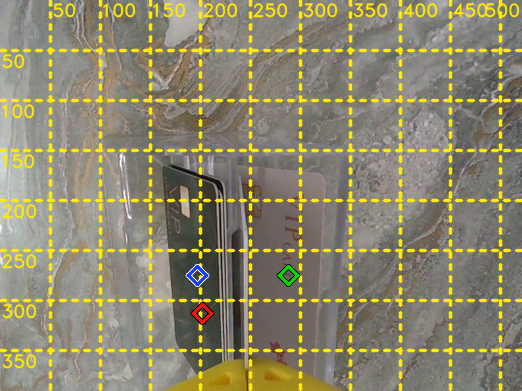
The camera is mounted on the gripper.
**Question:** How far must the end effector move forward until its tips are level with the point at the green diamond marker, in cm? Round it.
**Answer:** Approx. 4 centimetres.

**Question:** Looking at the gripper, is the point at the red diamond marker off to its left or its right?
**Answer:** Left.

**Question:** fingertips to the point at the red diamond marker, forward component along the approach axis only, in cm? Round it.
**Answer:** Approx. 4 centimetres.

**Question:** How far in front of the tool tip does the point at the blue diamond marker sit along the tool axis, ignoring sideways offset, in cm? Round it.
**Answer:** Approx. 5 centimetres.

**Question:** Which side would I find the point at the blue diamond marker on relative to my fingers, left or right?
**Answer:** Left.

